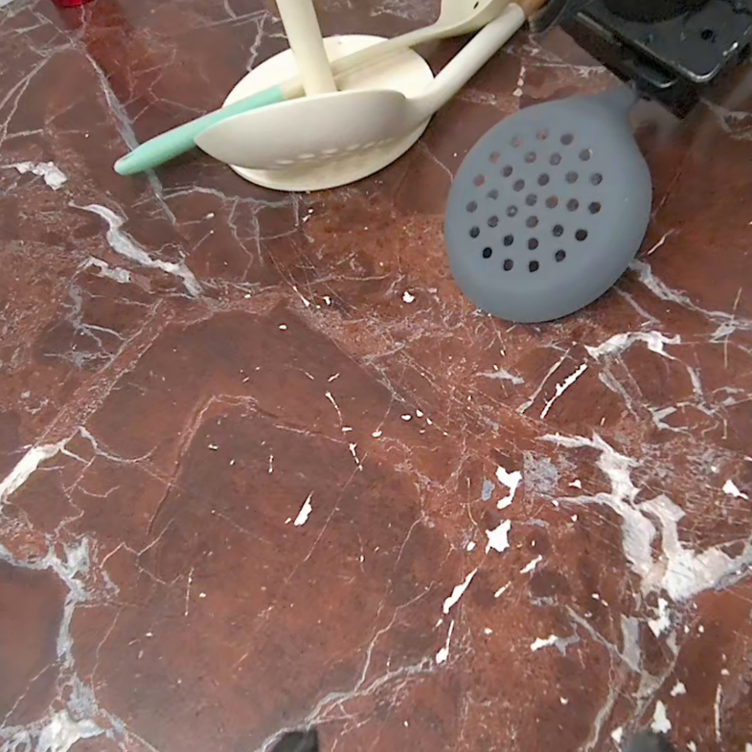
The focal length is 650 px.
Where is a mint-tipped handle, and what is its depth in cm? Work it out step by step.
Location: (176, 141)
Opposite edges: (116, 172), (283, 88)
Apparent size = √((283 − 116)² + (172 − 88)²) = 187 px
True size ≈ 11.1 cm
Distance from the camera = focal length × true size ÷ apparent size = 650 × 11.1 ÷ 187 = 38.6 cm
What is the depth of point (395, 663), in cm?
23.9
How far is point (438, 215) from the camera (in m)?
0.353
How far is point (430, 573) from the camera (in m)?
0.255
